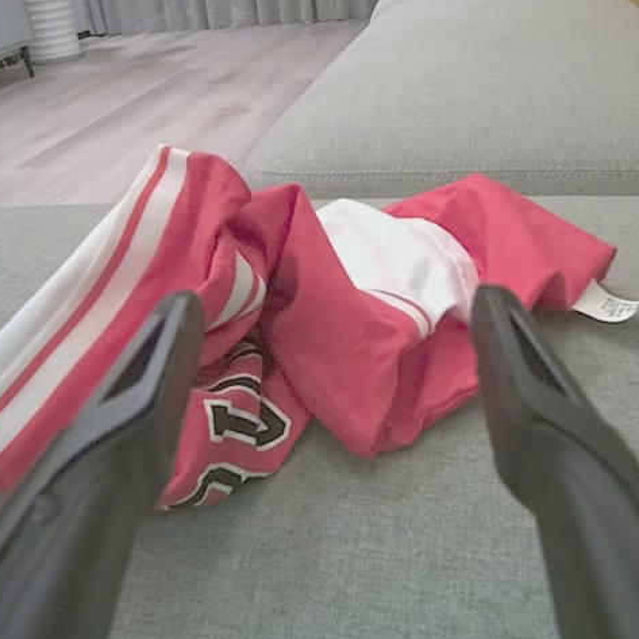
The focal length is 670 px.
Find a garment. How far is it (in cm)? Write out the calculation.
Position in the image: (335, 288)
Edge pixels: (230, 491), (257, 192)
Apparent size = sqrt((257 - 230)^2 + (491 - 192)^2) = 300 px
Actual size: about 10.4 cm
Depth = focal length * actual size / apparent size = 670 * 10.4 / 300 = 23.2 cm
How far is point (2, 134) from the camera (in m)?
2.184
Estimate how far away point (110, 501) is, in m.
0.071
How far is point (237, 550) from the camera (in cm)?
21.0
